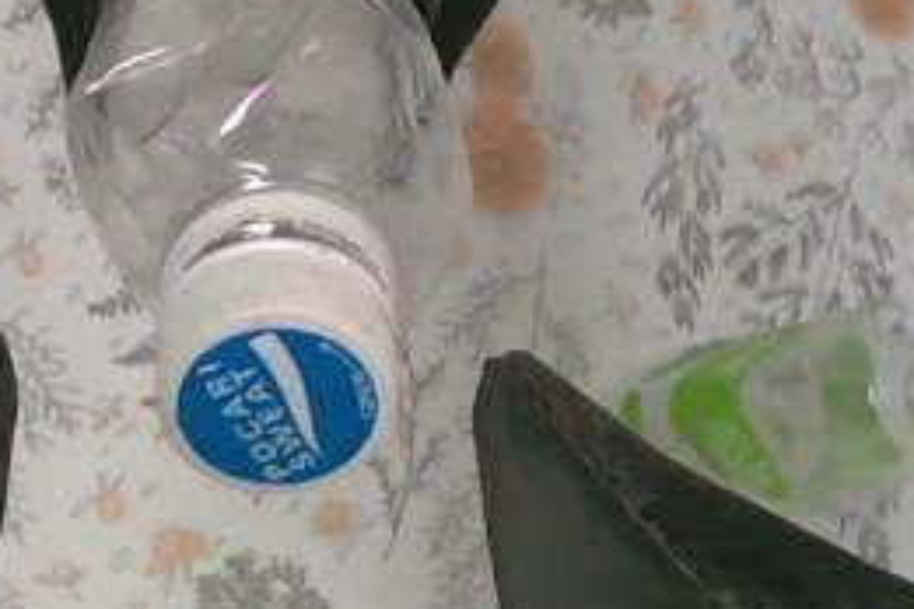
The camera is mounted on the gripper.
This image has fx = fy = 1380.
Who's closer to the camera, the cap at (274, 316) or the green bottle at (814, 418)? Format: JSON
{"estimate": "cap"}
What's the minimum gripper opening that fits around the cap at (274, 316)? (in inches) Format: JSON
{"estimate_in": 1.2}
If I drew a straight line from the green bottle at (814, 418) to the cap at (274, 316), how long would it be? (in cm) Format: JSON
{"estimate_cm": 32.2}
